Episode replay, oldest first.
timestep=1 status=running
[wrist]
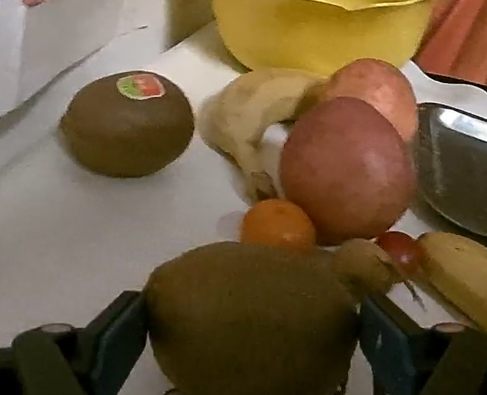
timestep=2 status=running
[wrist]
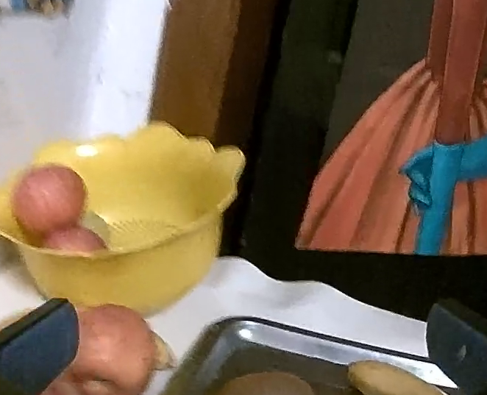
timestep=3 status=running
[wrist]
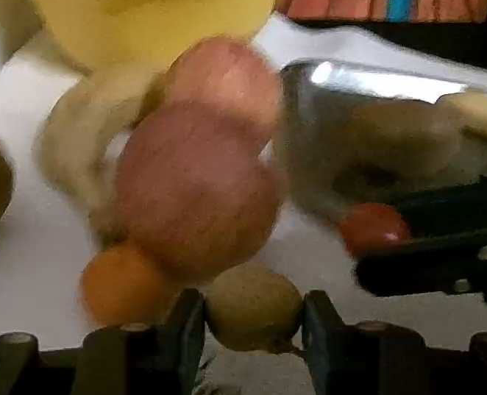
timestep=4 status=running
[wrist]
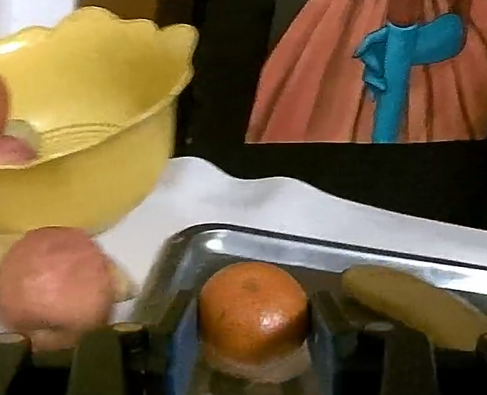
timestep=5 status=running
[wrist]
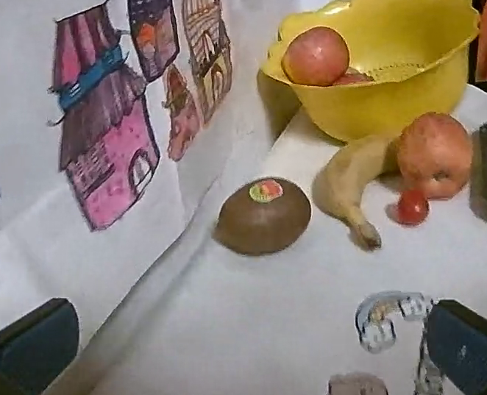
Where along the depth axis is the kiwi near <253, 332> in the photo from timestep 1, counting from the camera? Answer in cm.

Around 13.4 centimeters

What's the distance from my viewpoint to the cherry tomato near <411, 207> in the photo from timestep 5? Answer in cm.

Around 38.9 centimeters

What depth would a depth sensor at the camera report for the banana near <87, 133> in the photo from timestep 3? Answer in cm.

Around 26.2 centimeters

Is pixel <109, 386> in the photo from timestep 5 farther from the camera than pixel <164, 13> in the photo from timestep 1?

No

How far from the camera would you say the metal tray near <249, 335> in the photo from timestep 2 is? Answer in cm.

Around 45.7 centimeters

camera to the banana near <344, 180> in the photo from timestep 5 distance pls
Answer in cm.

Around 41.8 centimeters

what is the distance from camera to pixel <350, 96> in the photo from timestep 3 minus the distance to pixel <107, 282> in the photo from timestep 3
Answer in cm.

Around 21.5 centimeters

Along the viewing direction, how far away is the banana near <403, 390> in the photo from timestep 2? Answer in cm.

Around 37.3 centimeters

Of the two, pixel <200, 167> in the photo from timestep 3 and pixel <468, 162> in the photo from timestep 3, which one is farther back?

Pixel <468, 162> in the photo from timestep 3

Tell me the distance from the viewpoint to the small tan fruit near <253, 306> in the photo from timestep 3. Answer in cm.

Around 14.0 centimeters

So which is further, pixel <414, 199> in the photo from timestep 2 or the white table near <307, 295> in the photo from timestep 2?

Pixel <414, 199> in the photo from timestep 2

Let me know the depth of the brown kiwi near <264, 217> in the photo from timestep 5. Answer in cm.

Around 35.8 centimeters

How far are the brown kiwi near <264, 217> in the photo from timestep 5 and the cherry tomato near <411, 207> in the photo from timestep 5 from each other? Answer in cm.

Around 11.4 centimeters

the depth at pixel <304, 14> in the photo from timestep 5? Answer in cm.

Around 57.3 centimeters

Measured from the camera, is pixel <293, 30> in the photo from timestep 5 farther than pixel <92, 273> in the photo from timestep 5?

Yes

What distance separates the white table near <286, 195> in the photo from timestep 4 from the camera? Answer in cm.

Around 48.1 centimeters

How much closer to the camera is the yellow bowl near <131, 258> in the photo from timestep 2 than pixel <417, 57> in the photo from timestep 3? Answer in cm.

13.3 centimeters

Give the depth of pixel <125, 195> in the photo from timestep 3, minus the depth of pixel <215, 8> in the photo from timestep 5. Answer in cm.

-20.5 centimeters

